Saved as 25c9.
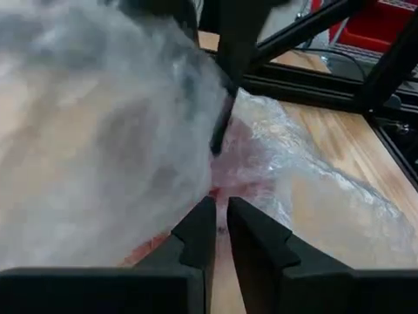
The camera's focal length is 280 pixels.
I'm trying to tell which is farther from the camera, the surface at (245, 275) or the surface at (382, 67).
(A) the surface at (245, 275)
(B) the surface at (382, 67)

B

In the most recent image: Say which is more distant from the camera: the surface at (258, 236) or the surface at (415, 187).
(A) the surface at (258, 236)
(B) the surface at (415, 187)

B

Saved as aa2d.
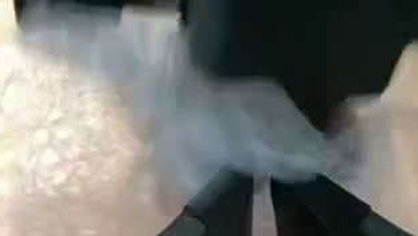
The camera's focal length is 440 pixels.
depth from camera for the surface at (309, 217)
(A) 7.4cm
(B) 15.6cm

A

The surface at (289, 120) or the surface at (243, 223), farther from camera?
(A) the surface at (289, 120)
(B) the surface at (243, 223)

A

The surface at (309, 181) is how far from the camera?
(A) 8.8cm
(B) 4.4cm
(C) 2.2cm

A

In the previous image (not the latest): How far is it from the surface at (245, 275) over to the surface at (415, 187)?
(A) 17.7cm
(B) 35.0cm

B

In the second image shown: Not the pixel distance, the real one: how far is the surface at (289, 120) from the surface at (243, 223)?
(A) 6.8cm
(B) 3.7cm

B

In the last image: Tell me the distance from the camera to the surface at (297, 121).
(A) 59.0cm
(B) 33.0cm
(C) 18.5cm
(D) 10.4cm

D

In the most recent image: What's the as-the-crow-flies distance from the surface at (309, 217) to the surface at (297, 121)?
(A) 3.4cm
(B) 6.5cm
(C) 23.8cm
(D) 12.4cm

A

